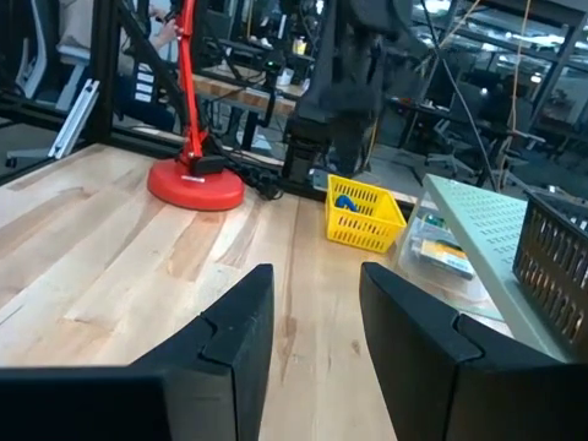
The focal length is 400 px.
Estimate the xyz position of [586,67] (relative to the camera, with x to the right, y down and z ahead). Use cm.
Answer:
(292.4, -152.6, 396.6)

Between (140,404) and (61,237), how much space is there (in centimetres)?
45.7

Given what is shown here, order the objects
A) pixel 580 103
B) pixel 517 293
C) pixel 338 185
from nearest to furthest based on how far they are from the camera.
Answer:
pixel 517 293
pixel 338 185
pixel 580 103

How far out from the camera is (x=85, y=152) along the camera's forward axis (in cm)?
64.7

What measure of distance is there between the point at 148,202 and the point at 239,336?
0.522m

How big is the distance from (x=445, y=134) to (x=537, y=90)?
1061mm

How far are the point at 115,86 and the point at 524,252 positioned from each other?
0.681 metres

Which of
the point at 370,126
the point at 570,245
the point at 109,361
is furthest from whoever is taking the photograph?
the point at 370,126

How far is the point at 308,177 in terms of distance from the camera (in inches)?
28.59

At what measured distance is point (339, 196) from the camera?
25.54 inches

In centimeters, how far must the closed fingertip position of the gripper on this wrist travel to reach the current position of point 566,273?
15.2

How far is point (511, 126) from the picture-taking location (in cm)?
394.4

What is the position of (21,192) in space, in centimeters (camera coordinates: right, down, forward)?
(-33.7, -3.4, 48.4)

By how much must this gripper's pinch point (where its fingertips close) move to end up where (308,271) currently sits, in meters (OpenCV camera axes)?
(0.008, 0.045, 0.387)

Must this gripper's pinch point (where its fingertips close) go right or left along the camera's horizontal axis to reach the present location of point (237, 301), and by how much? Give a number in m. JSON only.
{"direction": "left", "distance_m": 0.021}

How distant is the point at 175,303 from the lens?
0.382m

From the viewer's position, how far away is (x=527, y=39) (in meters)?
4.001

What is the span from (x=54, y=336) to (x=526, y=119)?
4.754 metres

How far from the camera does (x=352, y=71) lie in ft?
1.474

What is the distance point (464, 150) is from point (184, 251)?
13.968 feet

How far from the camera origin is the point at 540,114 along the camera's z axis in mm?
4097

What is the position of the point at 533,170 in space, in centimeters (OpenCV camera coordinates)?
(259.8, -53.9, 432.0)

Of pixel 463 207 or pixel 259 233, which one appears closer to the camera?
pixel 463 207

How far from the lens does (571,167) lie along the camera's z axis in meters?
4.133

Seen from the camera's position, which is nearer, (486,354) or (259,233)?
(486,354)

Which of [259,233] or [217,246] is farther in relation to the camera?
[259,233]

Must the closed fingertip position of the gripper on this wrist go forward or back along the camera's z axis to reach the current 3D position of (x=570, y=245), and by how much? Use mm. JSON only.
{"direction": "forward", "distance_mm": 84}
